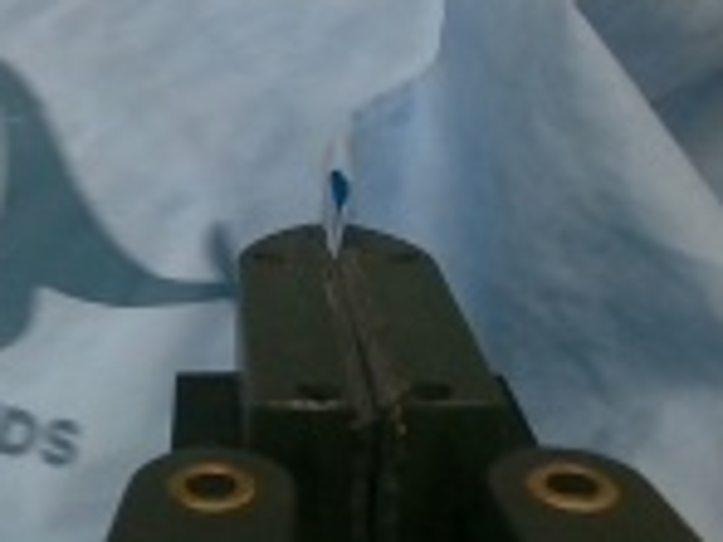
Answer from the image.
Check whether the distance from the camera to the point at (403, 358) exceeds 2 inches. Answer: yep
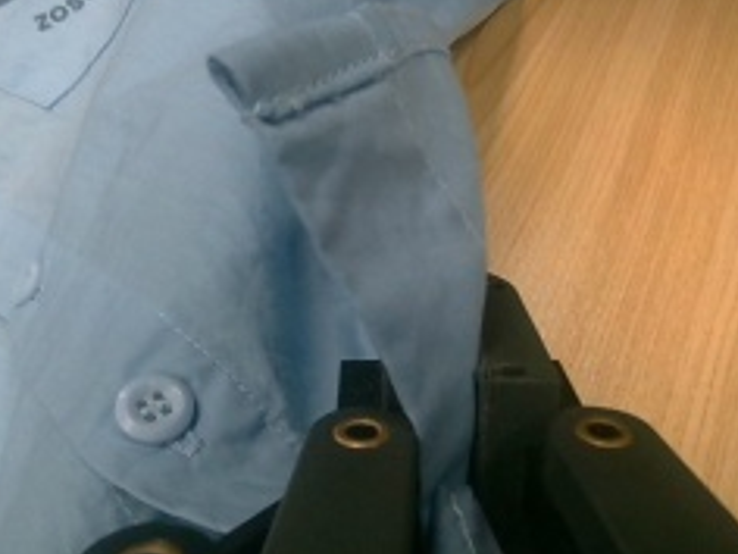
Check whether the distance from the camera to the point at (661, 411) exceeds 2.5 inches. Answer: yep
